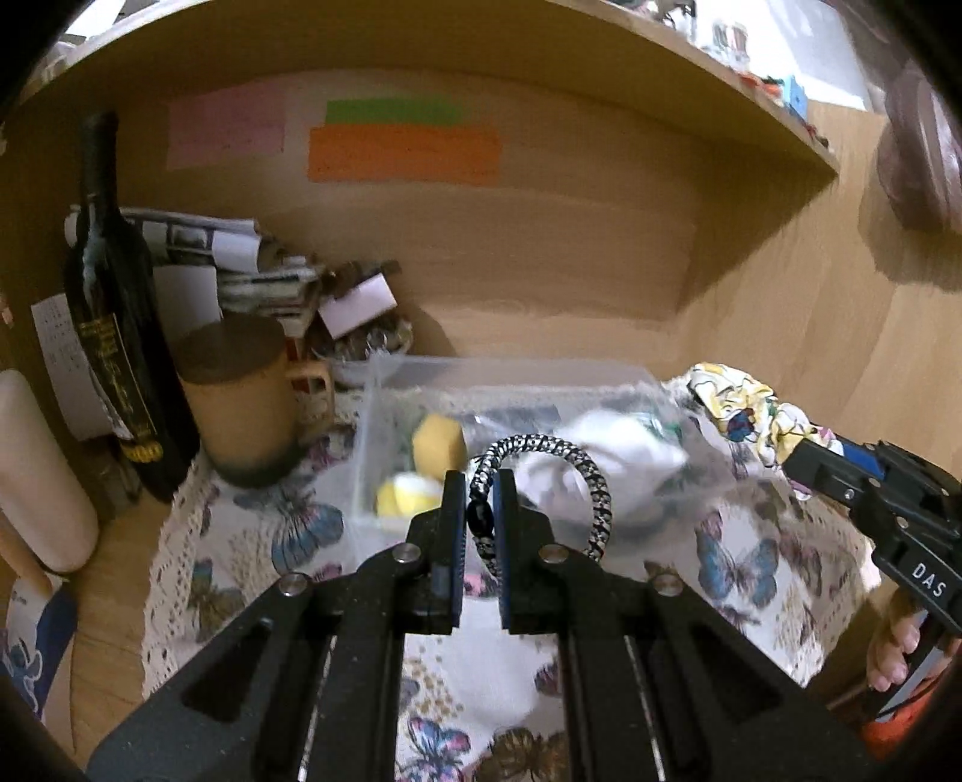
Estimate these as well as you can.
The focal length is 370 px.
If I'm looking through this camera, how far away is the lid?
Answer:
The z-distance from the camera to the lid is 20.6 centimetres.
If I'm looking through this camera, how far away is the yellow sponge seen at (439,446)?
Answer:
The z-distance from the camera to the yellow sponge seen at (439,446) is 22.4 centimetres.
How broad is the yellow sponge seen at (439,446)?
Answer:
The real width of the yellow sponge seen at (439,446) is roughly 3.5 centimetres.
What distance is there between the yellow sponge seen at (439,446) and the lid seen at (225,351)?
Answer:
The segment joining the yellow sponge seen at (439,446) and the lid seen at (225,351) has a length of 15.9 centimetres.
